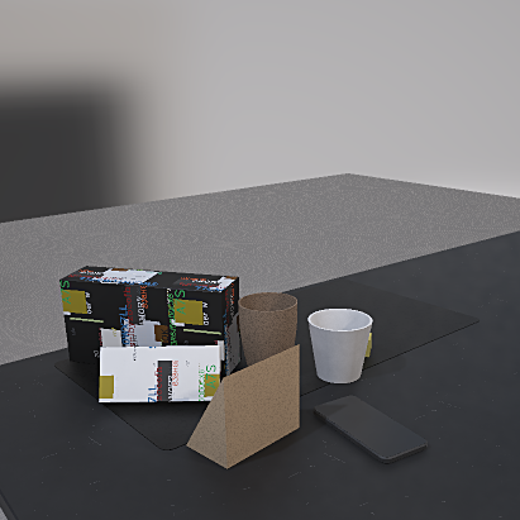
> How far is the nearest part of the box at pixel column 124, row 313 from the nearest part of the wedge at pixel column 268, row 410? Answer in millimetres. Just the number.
98
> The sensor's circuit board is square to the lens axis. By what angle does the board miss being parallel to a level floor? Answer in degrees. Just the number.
74
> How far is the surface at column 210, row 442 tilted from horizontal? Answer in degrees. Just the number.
90
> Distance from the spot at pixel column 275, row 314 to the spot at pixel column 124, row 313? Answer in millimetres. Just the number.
228
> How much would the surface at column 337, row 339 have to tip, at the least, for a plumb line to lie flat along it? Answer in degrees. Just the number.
9
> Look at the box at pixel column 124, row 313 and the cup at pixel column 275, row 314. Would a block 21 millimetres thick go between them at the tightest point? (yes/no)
no
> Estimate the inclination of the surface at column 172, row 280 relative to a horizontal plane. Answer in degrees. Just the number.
0
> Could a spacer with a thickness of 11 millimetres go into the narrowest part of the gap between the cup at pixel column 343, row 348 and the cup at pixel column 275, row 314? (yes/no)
yes
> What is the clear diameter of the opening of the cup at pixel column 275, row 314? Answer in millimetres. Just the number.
80
